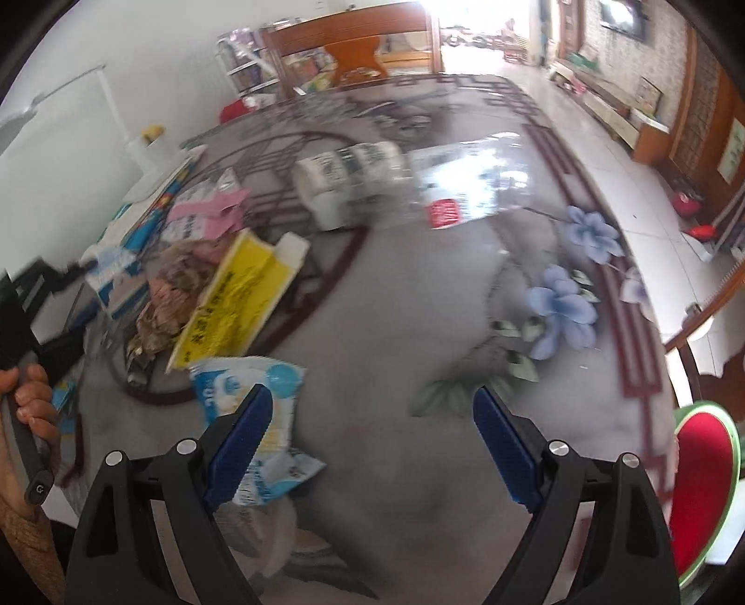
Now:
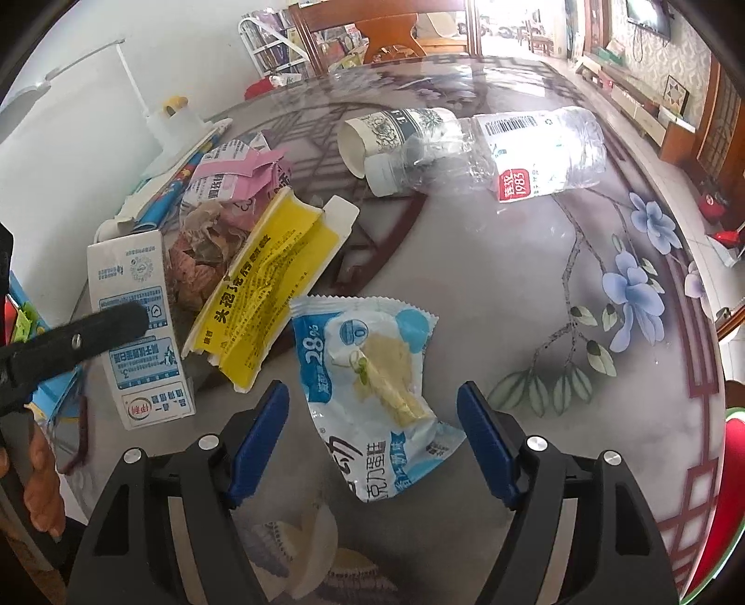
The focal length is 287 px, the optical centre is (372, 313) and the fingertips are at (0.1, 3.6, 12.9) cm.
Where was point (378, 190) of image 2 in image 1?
[326, 224]
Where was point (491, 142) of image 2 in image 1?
[422, 177]
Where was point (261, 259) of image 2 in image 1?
[227, 291]
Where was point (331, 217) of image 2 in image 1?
[283, 253]
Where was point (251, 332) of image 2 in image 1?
[221, 351]
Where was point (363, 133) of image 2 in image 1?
[313, 174]
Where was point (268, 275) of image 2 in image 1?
[233, 304]
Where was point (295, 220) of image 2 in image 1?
[254, 257]
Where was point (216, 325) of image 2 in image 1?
[193, 347]
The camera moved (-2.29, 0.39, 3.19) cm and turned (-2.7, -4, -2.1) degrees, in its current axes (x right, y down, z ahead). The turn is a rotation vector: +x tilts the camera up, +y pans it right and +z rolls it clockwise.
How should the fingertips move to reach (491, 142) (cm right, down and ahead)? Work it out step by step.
Match in image 1: (422, 177)
Lens distortion: too large to triangulate
Depth ~ 13.9 cm
Right of the camera ~ 7.1 cm
Down from the camera ~ -10.3 cm
Offset = (right, down, depth) - fingertips = (7.1, -10.3, 13.9) - (0.1, 3.6, 12.9) = (7.0, -13.9, 1.0) cm
Between the fingers? no
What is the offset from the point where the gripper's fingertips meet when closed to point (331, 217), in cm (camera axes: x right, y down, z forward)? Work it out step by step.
Match in image 1: (283, 253)
Lens distortion: too large to triangulate
Depth ~ 17.1 cm
Right of the camera ~ -2.6 cm
Down from the camera ~ -6.0 cm
Offset = (right, down, depth) - fingertips = (-2.6, -6.0, 17.1) - (0.1, 3.6, 12.9) = (-2.7, -9.6, 4.2) cm
Between the fingers? no
